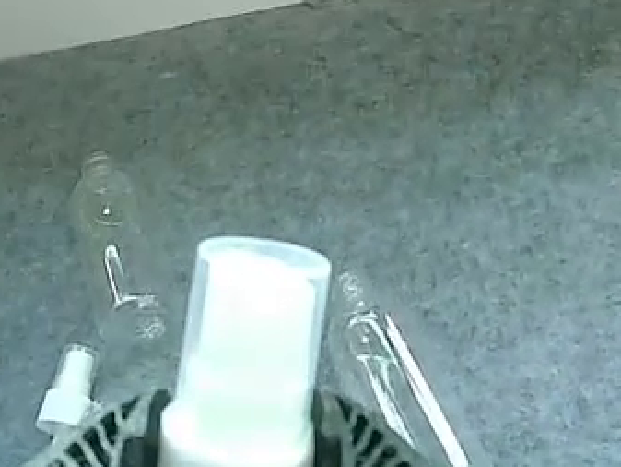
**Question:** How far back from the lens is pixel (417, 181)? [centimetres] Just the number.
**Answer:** 43.8

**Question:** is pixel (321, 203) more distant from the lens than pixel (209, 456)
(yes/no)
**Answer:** Yes.

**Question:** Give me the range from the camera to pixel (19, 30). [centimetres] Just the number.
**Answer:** 51.5

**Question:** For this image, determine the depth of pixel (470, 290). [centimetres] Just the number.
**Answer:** 39.9

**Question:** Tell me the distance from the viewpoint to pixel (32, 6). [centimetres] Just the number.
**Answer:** 50.1

